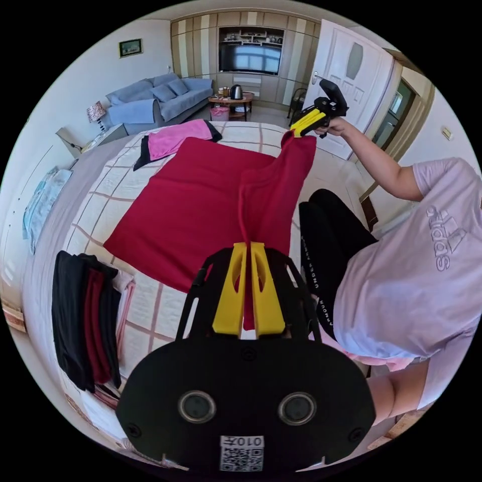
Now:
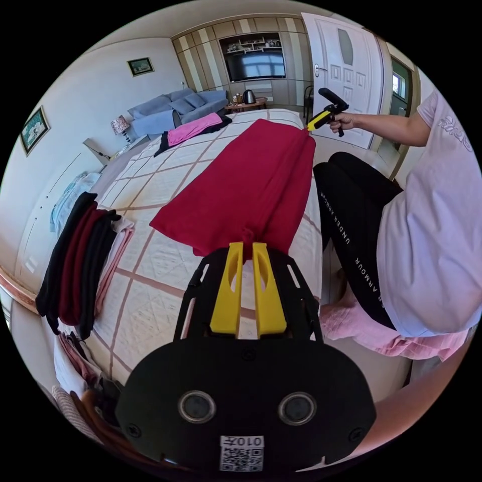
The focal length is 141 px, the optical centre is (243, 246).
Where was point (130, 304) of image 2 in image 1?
hidden
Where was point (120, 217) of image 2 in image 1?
[117, 271]
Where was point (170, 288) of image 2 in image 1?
hidden
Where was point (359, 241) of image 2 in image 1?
[326, 288]
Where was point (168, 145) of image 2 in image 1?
[150, 159]
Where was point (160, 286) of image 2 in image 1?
hidden
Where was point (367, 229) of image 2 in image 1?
[333, 280]
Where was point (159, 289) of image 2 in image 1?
hidden
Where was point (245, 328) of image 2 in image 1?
hidden
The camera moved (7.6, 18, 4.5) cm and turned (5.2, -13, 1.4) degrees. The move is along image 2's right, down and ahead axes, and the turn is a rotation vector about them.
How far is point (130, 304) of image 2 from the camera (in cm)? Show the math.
Match in image 1: hidden, so can't triangulate
Estimated depth: about 21.2 cm
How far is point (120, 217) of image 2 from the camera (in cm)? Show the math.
Match in image 1: (117, 271)
Lens distortion: too large to triangulate
Estimated depth: about 28.8 cm
